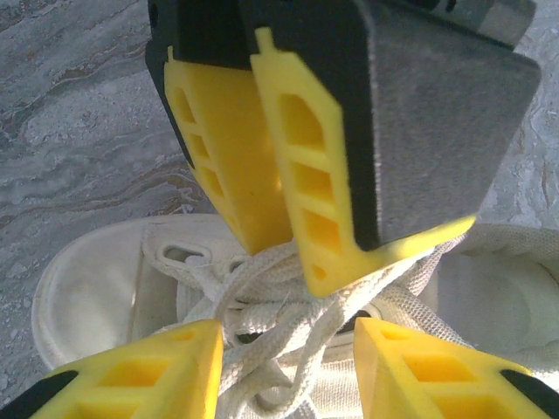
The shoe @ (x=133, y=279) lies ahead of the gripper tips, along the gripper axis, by 0.045 m.
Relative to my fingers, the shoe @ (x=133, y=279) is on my left.
